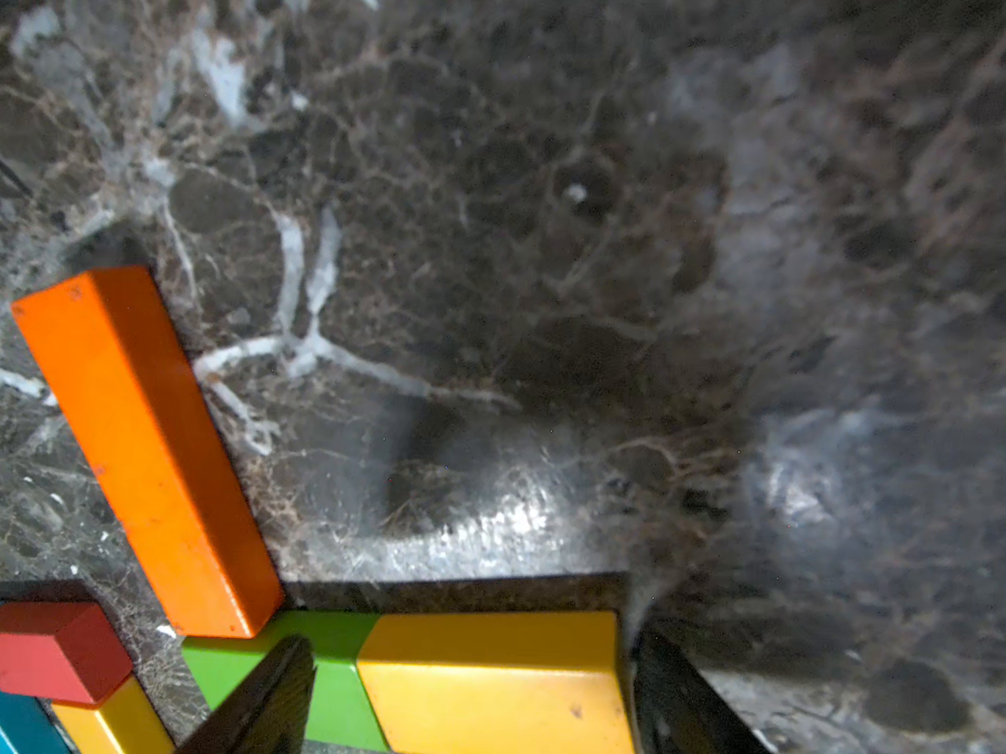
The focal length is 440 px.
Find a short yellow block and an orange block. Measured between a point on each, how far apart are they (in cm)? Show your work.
Short yellow block: pixel (117, 731), depth ≈ 16.2 cm
Orange block: pixel (95, 325), depth ≈ 9.3 cm
Difference in the image plane ≈ 13.7 cm
Depth difference = 16.2 − 9.3 = 6.9 cm
Distance = √(difference in the image plane² + depth difference²) = √(13.7² + 6.9²) = 15.3 cm
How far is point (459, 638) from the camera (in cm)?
10.1
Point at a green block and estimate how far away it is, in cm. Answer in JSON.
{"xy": [341, 718], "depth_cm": 11.4}
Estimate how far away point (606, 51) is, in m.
0.063
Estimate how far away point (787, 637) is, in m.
0.086
